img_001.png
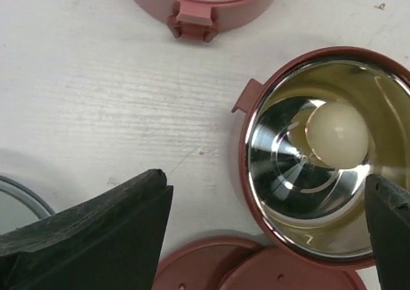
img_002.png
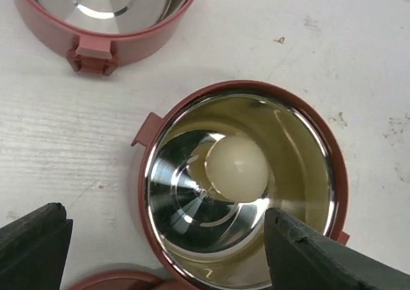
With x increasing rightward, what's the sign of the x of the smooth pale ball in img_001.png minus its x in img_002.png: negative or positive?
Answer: Positive.
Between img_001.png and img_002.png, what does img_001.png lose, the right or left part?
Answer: Right.
